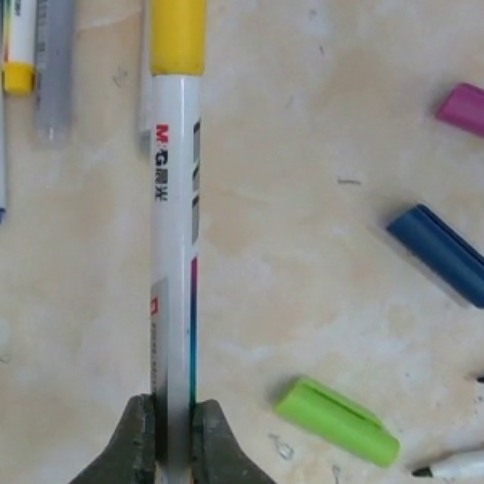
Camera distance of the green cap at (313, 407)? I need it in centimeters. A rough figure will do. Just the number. 20
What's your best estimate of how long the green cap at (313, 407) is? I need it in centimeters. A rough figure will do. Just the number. 4
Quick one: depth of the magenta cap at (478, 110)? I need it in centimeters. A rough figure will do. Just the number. 20
